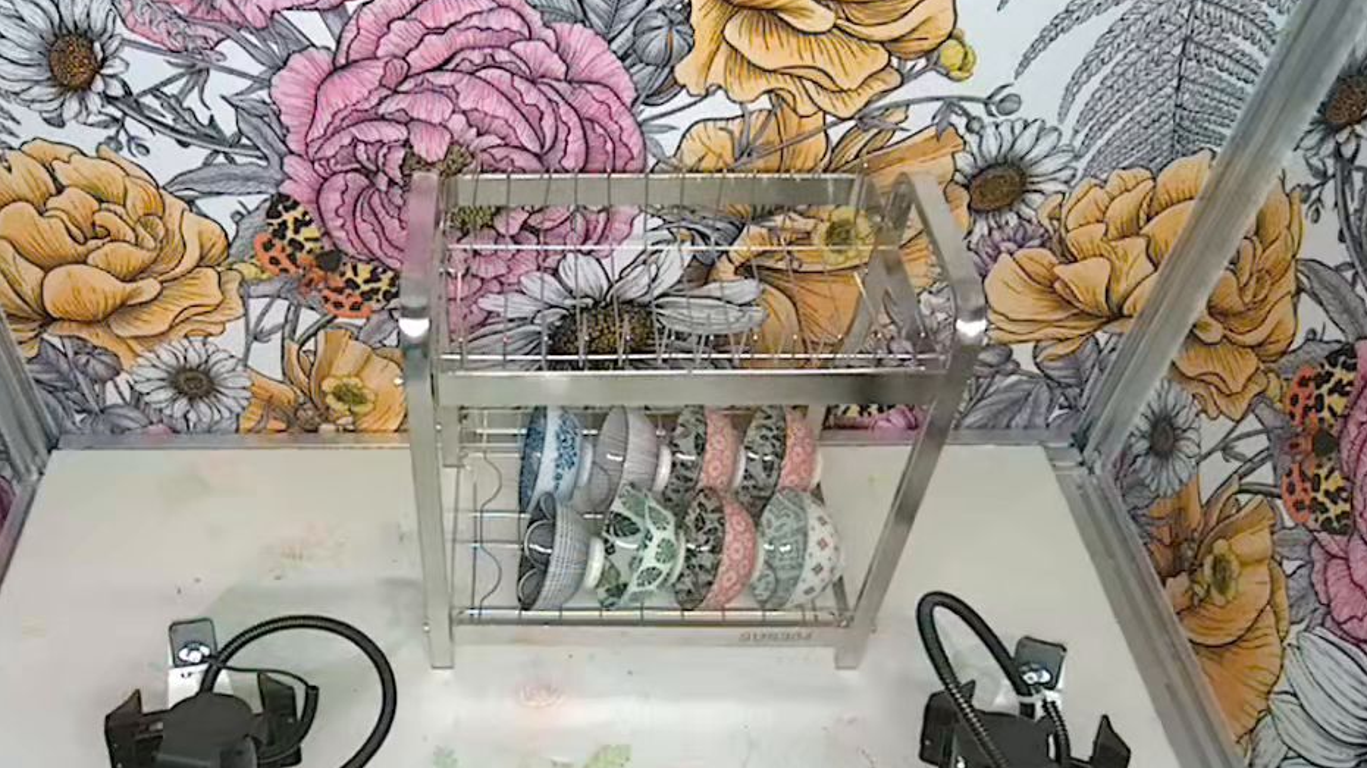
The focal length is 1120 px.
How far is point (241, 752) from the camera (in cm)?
71.5
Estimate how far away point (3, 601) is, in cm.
108.9
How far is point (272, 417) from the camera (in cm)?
124.3
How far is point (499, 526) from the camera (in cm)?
112.4
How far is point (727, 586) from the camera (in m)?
0.992
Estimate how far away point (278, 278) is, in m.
1.102
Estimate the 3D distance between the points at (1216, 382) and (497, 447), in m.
0.708
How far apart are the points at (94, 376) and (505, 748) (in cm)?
60.8
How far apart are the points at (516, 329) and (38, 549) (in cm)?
53.6
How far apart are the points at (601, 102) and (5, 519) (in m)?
0.761
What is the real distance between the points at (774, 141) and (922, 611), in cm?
51.5
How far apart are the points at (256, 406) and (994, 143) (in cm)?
78.2
